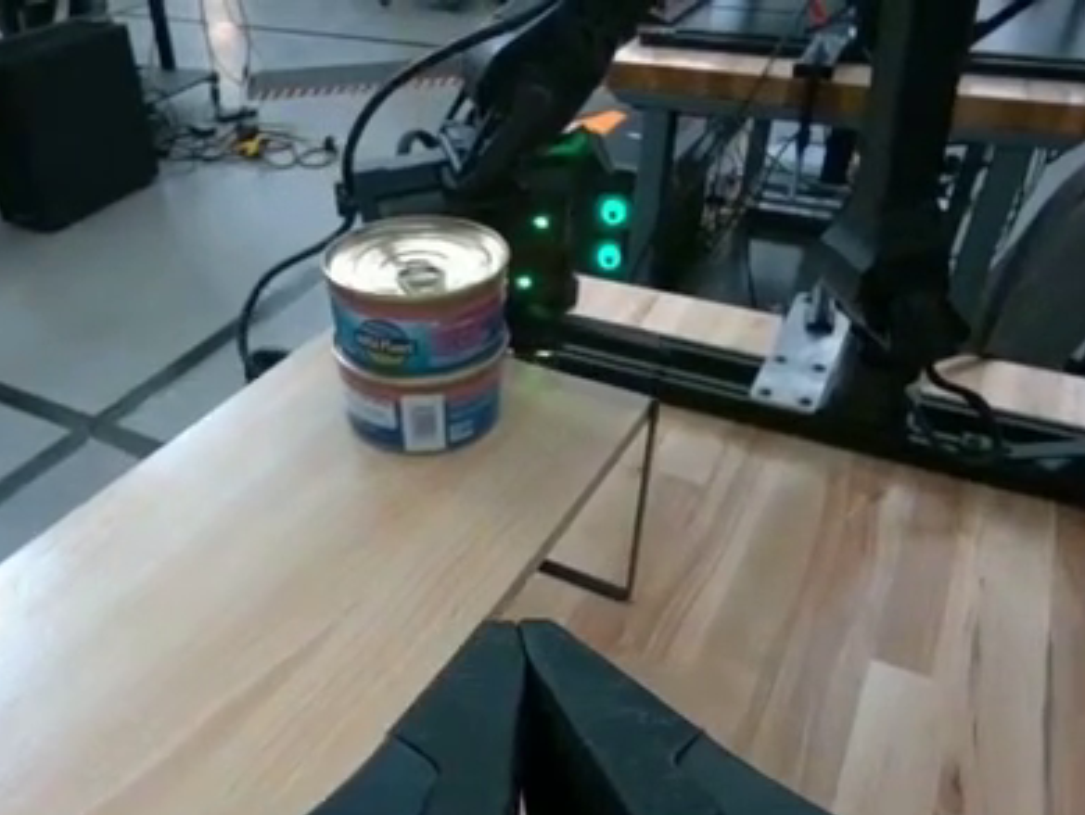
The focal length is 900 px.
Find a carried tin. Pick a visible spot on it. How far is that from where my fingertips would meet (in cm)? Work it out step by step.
Where the fingertips would meet: pixel (525, 665), depth ≈ 11.0 cm
Carried tin: pixel (415, 268), depth ≈ 39.4 cm
Ahead = object depth − fingertip depth = 39.4 − 11.0 = 28.4 cm
Right of the fingertips ≈ -2.1 cm
Down from the fingertips ≈ -12.4 cm
Straight-line distance = √(ahead² + right² + down²) = √(28.4² + (-2.1)² + (-12.4)²) = 31.1 cm
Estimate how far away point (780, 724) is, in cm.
48.6
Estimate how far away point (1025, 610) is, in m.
0.543
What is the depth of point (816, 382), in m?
0.705
